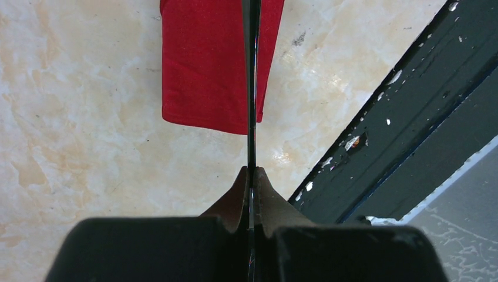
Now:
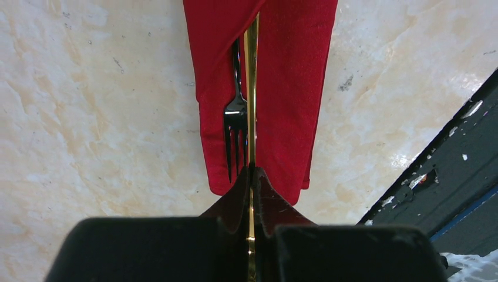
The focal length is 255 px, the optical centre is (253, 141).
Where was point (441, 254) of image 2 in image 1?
[366, 217]
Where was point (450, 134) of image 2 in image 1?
[378, 99]
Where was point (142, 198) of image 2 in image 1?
[85, 144]
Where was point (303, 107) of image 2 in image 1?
[261, 51]
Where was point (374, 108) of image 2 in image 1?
[321, 67]
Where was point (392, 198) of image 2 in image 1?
[330, 159]
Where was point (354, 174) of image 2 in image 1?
[300, 132]
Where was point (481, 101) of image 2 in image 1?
[401, 70]
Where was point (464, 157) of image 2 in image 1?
[388, 122]
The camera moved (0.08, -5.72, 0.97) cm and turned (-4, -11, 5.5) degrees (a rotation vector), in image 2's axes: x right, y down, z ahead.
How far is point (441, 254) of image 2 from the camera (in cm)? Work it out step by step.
In image 1: (366, 217)
Lens distortion: small
Corrected for the turn = (366, 217) rotated by (4, 11, -5.5) degrees = (435, 191)
Disparity in y = 191 - 254 = -63 px
Pixels from centre = 191 - 141 = 50 px
Depth = (focal length × move down - pixels from centre × move ahead) / disparity = (255 × (-5.72) - 50 × 0.97) / (-63) = (-1458.6 - 48.5) / (-63) = -1507.1 / (-63) = 23.9 cm
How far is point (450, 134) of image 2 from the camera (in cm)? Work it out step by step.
In image 1: (378, 99)
Lens distortion: small
Corrected for the turn = (378, 99) rotated by (4, 11, -5.5) degrees = (442, 58)
Disparity in y = 58 - 134 = -76 px
Pixels from centre = 58 - 141 = -83 px
Depth = (focal length × move down - pixels from centre × move ahead) / disparity = (255 × (-5.72) - (-83) × 0.97) / (-76) = (-1458.6 - (-80.51)) / (-76) = -1378.09 / (-76) = 18.1 cm
